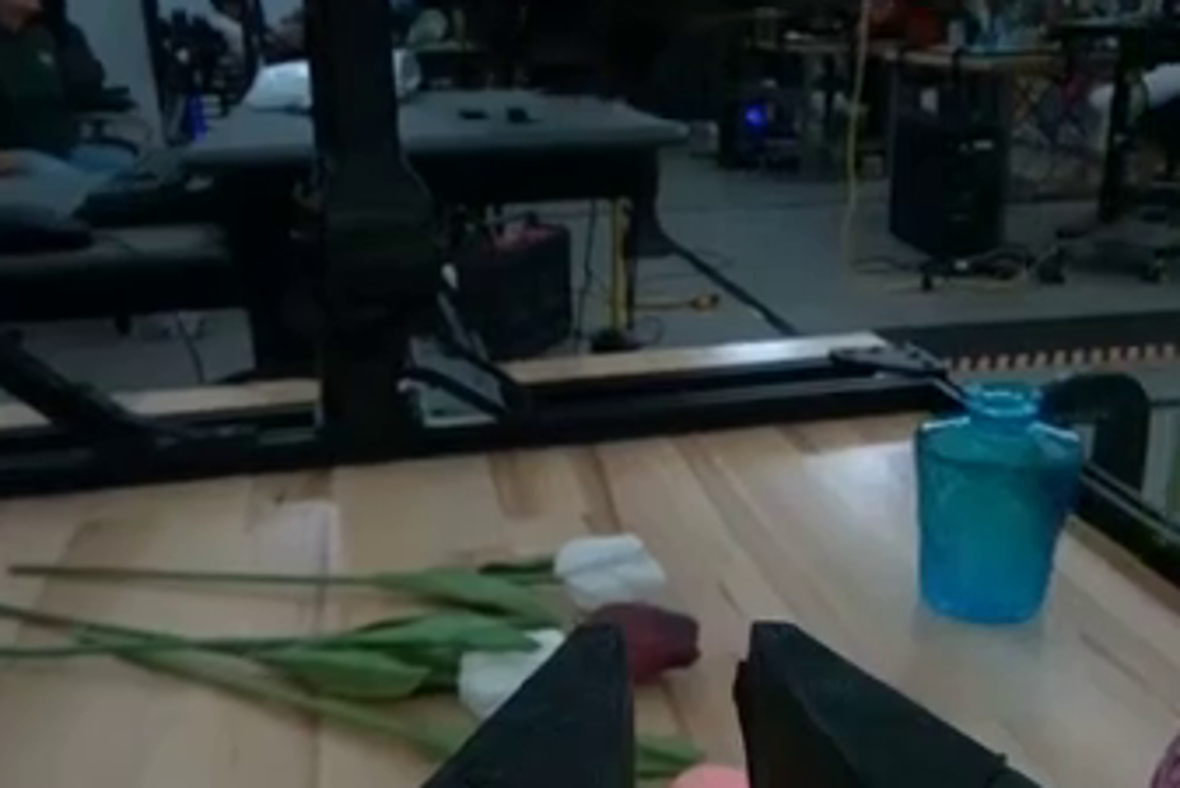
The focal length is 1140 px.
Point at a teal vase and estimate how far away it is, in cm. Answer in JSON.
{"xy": [996, 506], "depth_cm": 47.0}
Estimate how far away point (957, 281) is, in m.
4.205
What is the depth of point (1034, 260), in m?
4.285
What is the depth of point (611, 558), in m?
0.494
